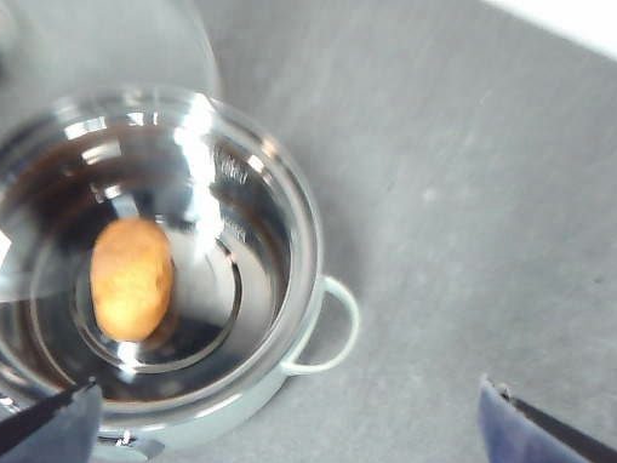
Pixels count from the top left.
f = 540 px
What forward distance along the gripper's axis separates the fingertips from the potato?
roughly 238 millimetres

Would a 170 millimetres advance of the TCP along its approach vector fall short of the pot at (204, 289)?
yes

Which way, and how far, should the hand shift sideways to be centered on the pot?
left by 83 millimetres

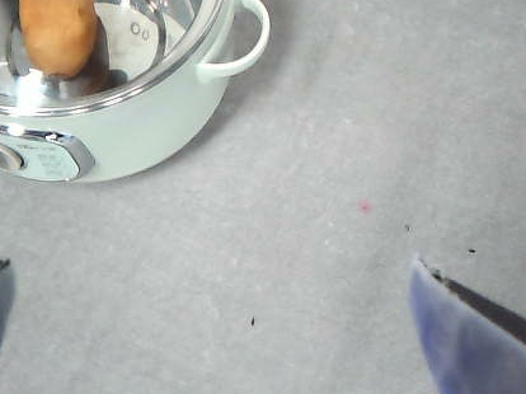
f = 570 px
What forward distance along the gripper's axis separates the fingertips from the potato?
roughly 318 millimetres

Would a 120 millimetres advance of the TCP along its approach vector fall short of the pot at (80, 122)?
yes

Which way, and how far, should the hand shift sideways to be centered on the potato?
left by 121 millimetres

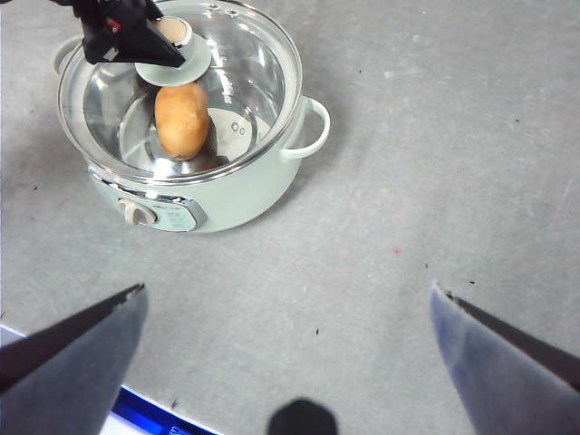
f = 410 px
What forward distance along the gripper's axis separates the fingertips from the potato at (182, 120)?
roughly 324 millimetres

Which way, and how far, should the hand shift sideways to be centered on the potato at (182, 120)?
left by 120 millimetres

